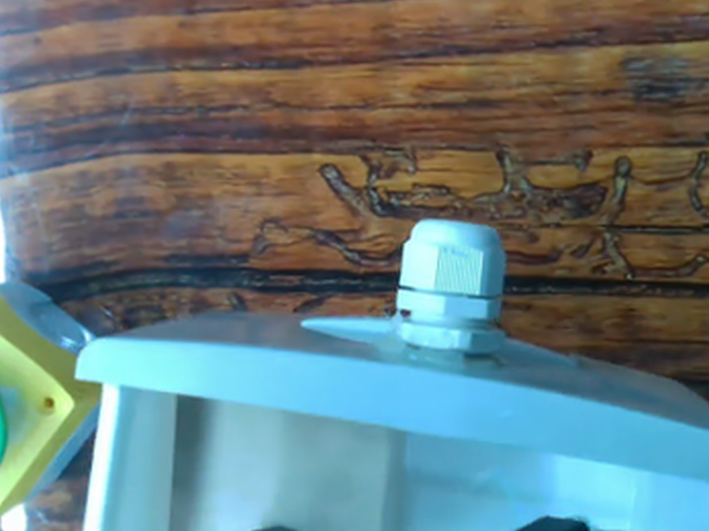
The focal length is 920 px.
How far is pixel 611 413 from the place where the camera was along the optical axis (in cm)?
17.2

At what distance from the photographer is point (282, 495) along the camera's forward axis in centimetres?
22.3

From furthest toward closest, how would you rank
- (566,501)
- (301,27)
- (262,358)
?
1. (301,27)
2. (566,501)
3. (262,358)

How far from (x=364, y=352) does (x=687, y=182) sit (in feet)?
0.771

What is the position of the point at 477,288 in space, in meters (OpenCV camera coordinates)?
(0.031, 0.006, 0.233)

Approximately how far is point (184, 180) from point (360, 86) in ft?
0.290

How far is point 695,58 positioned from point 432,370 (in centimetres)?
25.8

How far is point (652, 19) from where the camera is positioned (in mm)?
382

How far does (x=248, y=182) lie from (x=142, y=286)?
0.067 meters

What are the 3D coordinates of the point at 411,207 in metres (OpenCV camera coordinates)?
(0.025, -0.026, 0.404)

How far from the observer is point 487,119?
396 millimetres

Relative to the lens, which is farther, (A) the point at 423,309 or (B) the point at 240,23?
(B) the point at 240,23

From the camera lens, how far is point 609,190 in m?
0.390

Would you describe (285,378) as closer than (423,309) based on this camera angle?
Yes

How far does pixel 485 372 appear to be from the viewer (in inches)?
7.48

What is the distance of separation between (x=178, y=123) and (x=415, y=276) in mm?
213

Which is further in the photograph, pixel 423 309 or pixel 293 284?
pixel 293 284

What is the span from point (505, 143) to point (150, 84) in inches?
6.23

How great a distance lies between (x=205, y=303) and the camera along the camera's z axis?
16.49 inches

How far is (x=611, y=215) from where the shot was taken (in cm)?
39.1

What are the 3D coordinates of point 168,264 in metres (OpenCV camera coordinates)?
(-0.082, 0.000, 0.421)

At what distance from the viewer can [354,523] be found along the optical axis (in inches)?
8.82

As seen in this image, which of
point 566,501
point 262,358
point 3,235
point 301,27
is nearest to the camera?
point 262,358
